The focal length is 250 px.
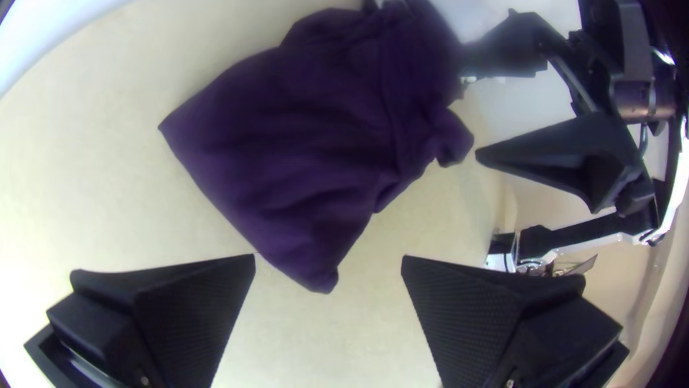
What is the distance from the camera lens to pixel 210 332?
0.068 metres

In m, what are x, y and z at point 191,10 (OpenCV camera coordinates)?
(-0.157, -0.219, 0.192)

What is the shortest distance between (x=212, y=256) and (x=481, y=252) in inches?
18.13

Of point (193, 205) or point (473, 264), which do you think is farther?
point (473, 264)

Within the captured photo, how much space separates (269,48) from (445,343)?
11.73 inches

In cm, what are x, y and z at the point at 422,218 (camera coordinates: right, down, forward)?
(13.0, 2.7, 32.0)

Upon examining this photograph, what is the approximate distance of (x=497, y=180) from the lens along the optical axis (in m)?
0.504

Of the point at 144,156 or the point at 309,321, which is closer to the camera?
the point at 144,156

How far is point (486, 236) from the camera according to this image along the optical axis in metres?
0.429

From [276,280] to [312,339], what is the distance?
7.2 cm

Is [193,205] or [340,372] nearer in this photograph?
[193,205]

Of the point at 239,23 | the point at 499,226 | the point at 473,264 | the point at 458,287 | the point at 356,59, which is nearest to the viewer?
the point at 458,287

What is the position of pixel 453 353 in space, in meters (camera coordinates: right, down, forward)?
(0.042, 0.051, 0.063)

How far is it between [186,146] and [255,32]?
177 mm

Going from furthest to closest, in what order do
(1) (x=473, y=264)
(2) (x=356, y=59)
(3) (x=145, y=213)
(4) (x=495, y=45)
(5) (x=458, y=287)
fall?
(1) (x=473, y=264) > (2) (x=356, y=59) > (3) (x=145, y=213) > (4) (x=495, y=45) > (5) (x=458, y=287)

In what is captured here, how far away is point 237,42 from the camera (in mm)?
219

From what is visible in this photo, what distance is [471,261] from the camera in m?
0.382

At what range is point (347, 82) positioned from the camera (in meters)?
0.183

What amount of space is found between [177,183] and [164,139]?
41 millimetres

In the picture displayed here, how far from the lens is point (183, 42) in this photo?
0.187m

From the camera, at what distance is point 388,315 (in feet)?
0.874

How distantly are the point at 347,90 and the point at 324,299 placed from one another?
0.189m

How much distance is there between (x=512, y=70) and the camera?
13.2cm
